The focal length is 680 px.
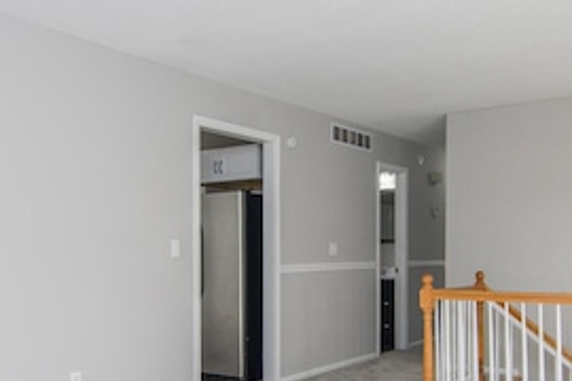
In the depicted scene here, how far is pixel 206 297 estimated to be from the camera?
584 centimetres

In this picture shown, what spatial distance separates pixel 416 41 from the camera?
422cm

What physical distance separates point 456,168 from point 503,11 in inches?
108

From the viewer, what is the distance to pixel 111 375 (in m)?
4.15

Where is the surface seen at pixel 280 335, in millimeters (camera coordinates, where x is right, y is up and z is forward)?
(-39, -1220, 5588)

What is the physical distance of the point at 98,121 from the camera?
13.7 ft

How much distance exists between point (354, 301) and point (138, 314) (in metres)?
2.82

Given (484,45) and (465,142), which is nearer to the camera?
(484,45)

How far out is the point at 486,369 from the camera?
17.0 feet

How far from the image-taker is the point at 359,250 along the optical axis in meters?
6.72

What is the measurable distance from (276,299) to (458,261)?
72.3 inches

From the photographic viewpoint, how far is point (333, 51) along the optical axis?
4.43 metres

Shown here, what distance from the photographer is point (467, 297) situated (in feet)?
14.1

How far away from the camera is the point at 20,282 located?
3690mm

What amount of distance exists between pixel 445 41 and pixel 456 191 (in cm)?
236

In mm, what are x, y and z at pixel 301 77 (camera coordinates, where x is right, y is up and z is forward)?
(123, 828, 5049)

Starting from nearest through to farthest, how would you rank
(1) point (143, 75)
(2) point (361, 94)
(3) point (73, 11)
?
(3) point (73, 11)
(1) point (143, 75)
(2) point (361, 94)

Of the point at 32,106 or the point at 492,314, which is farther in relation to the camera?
the point at 492,314

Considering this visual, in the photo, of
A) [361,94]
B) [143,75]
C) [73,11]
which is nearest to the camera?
[73,11]

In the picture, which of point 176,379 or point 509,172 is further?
point 509,172

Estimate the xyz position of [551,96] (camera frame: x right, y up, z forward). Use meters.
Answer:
(2.25, 0.79, 5.72)

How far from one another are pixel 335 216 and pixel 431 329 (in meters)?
2.10

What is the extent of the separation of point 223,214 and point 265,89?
115 centimetres
